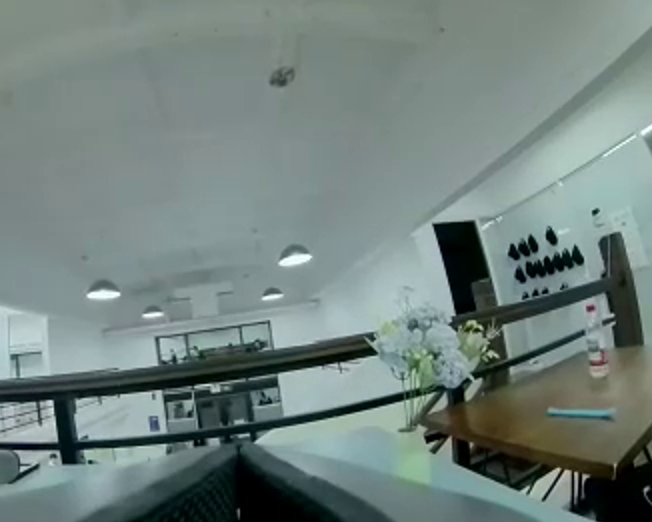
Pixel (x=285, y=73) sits 2.0m from the camera.
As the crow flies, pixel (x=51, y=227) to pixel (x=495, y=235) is 6.4m.
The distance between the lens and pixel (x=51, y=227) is 3.0m.
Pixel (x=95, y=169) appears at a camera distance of 2.7m.
